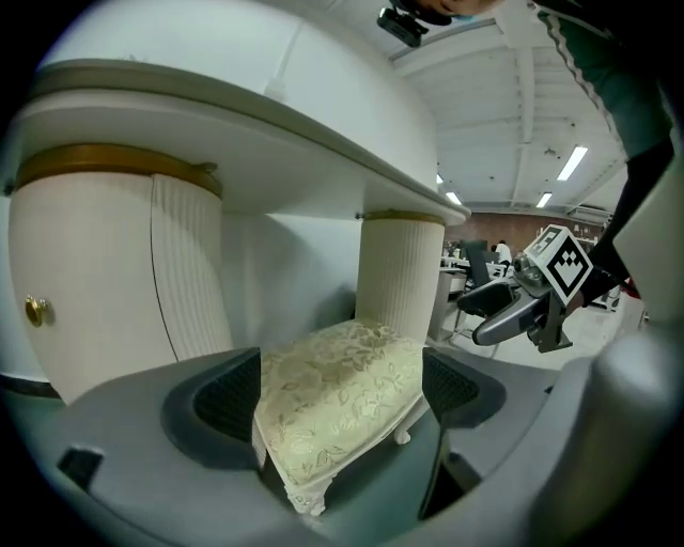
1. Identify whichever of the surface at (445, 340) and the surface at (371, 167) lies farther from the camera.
surface at (445, 340)
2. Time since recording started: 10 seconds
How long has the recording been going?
The recording has been going for 10 seconds.
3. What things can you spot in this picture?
Vanity table, upholstered stool, gripper jaws, patterned marker cube, ceiling lights
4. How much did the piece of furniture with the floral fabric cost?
I can't tell its price from the photo.
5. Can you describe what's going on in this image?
A wide-angle view between two gripper jaws shows a floral padded stool beneath a white vanity table, with another gripper bearing a marker cube at the right and a workspace behind it.
